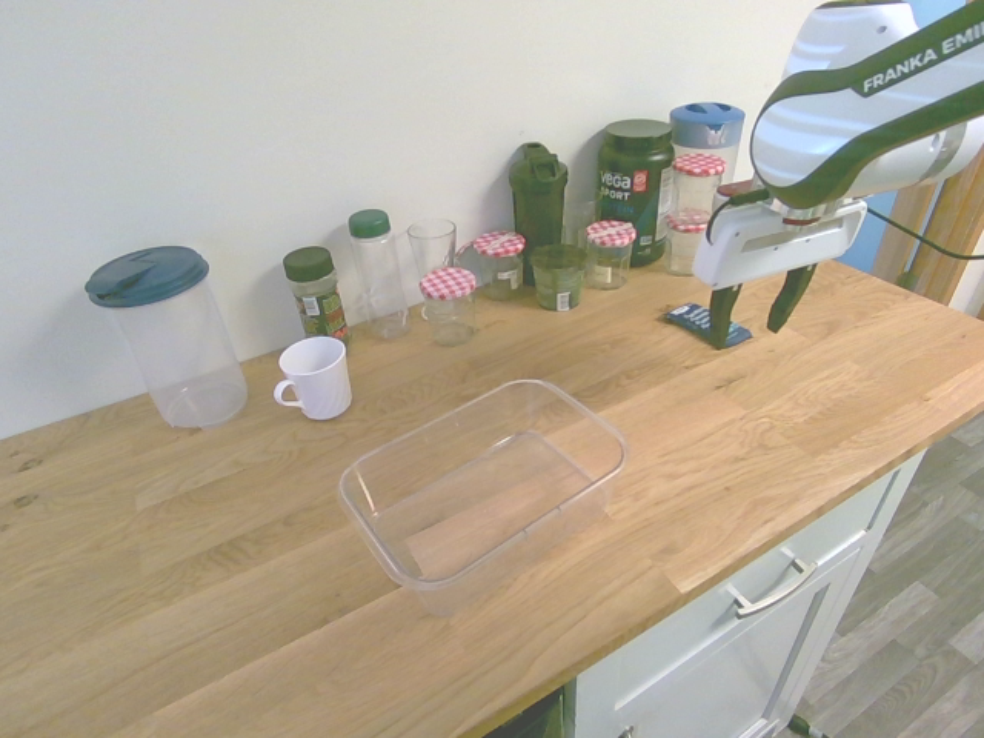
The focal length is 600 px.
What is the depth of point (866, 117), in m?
0.397
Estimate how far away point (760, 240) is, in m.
0.608
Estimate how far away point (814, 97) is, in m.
0.425
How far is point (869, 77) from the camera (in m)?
0.390
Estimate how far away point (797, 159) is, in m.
0.441
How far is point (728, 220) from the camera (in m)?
0.585
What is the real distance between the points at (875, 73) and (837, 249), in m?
0.313
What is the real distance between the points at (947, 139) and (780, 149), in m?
0.121
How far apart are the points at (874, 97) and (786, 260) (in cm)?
26.5
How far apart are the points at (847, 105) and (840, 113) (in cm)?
0.6
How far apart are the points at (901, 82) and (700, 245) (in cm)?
24.9
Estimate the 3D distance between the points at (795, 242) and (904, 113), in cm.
25.9
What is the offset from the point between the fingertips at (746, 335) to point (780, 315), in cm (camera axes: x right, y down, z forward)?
3.8, -2.4, -0.5
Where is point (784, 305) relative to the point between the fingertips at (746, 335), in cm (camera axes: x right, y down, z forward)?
3.9, -3.5, -1.5
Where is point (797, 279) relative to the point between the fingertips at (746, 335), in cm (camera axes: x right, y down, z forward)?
4.0, -6.2, -4.1
